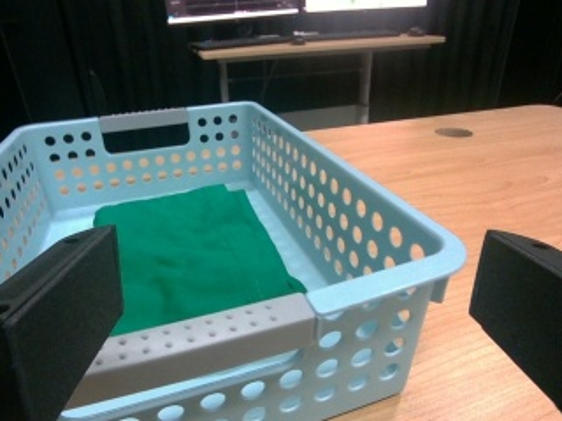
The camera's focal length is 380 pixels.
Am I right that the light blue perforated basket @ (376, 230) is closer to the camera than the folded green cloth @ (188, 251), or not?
Yes
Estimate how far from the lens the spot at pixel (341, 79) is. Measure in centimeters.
About 213.1 centimeters
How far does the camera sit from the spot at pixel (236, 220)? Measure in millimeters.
About 279 millimeters
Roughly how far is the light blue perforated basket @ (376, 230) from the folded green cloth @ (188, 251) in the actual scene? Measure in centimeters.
About 11.9 centimeters
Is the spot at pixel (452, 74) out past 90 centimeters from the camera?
Yes
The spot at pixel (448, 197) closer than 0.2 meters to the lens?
No
